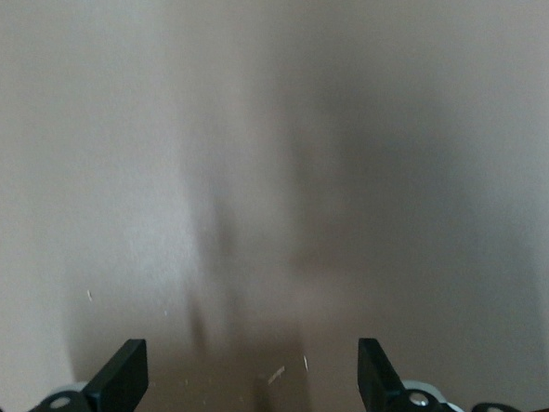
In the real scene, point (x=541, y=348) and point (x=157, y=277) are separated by 30.2 cm, point to point.
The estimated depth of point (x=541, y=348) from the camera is 27.8 cm.
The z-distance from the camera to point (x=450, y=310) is 27.3 cm.
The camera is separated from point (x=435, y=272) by 27.2 cm.
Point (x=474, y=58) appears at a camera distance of 26.6 cm.
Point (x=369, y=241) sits 26.8 cm from the camera.
